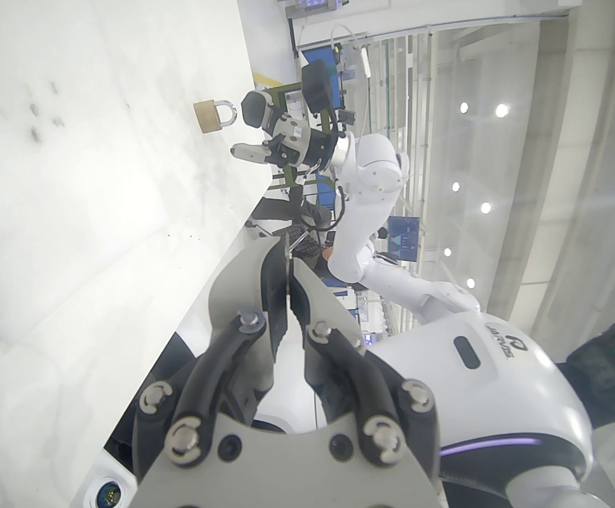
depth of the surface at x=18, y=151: 0.16m
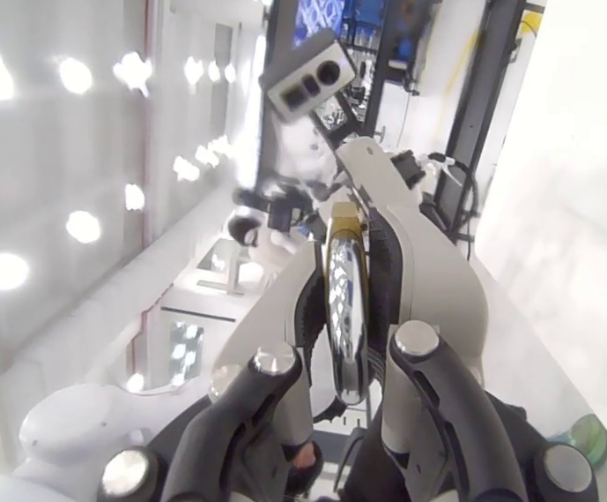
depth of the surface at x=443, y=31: 3.04m
